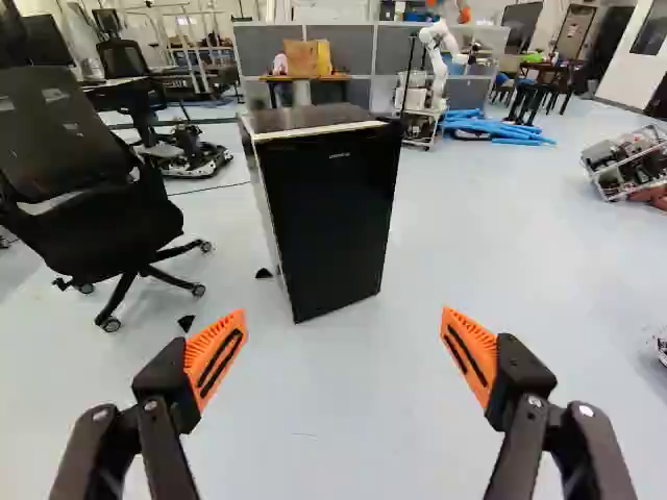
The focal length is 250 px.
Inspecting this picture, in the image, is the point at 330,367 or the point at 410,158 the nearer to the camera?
the point at 330,367

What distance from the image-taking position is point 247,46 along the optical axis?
2.73 metres

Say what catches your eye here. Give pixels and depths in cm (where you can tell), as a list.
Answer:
- black mesh-backed office chair (94, 223)
- desk (301, 79)
- small black box-shaped fridge (328, 223): 87.8 cm
- yellow-brown box (307, 53): 239.3 cm

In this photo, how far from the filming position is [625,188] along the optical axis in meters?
2.00

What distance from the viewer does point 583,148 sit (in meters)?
3.15

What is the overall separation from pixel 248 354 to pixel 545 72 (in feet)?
22.26

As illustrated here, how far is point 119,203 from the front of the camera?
3.303 feet

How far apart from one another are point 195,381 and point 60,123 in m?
1.37

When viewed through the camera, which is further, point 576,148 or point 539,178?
point 576,148

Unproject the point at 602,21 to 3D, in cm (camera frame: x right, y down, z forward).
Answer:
(619.3, -570.4, 545.7)

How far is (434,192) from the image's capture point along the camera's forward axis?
2184 mm

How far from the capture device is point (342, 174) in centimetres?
78.5

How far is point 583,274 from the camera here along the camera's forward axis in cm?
143.1

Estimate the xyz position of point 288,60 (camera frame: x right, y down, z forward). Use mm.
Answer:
(-548, -1979, 2444)

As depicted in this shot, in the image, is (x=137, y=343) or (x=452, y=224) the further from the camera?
(x=452, y=224)

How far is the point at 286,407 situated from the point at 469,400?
0.68 metres

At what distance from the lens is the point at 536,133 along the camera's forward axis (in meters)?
3.30

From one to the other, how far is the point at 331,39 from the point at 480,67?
6.686ft
